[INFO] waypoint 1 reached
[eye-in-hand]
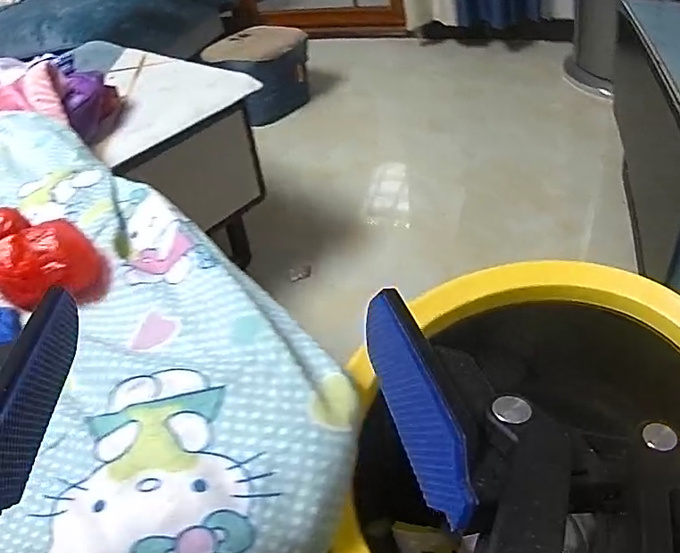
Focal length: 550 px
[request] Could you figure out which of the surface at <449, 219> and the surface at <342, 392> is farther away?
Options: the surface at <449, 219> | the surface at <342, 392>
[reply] the surface at <449, 219>
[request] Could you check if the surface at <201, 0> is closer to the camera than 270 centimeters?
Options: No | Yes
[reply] Yes
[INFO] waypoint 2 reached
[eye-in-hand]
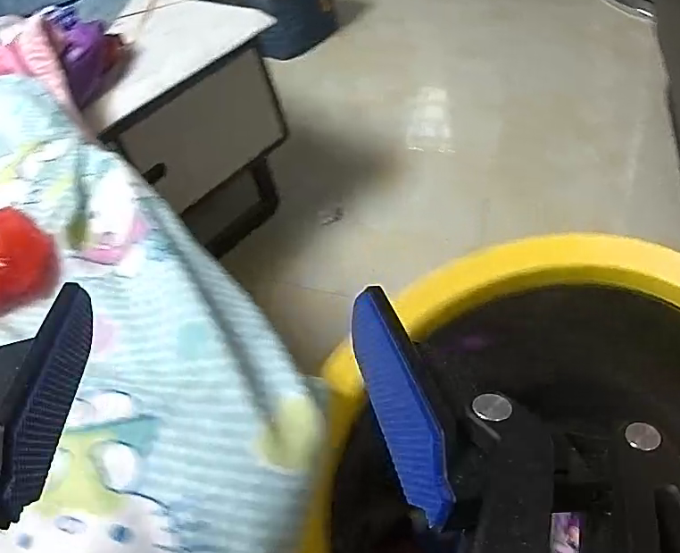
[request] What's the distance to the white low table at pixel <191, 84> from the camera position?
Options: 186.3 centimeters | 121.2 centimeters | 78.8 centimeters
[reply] 78.8 centimeters
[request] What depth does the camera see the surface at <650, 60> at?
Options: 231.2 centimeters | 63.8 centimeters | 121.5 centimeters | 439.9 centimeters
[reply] 121.5 centimeters
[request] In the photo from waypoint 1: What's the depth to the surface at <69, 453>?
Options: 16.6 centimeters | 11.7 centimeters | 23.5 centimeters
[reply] 23.5 centimeters
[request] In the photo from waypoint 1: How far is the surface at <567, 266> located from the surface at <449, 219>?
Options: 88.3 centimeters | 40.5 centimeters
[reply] 88.3 centimeters
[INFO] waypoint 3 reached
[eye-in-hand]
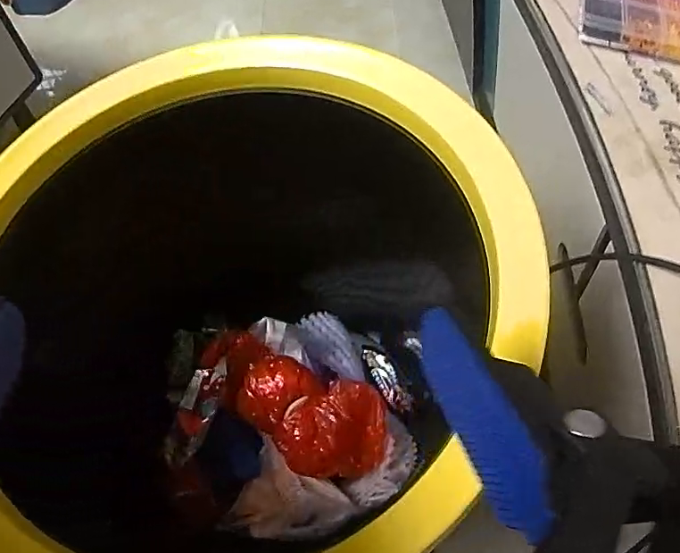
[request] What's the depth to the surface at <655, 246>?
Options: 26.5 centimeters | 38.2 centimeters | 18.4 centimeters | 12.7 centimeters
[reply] 26.5 centimeters
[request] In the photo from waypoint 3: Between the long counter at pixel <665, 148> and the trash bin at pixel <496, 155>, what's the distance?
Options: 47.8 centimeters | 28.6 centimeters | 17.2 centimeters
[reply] 17.2 centimeters
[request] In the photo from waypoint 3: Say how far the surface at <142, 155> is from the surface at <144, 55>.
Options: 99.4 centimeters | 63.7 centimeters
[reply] 99.4 centimeters
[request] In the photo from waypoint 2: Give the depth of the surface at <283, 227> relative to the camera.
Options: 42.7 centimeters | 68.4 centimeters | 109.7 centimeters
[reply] 109.7 centimeters
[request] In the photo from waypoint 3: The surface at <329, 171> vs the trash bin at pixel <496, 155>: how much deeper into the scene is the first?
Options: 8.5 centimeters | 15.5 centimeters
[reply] 8.5 centimeters
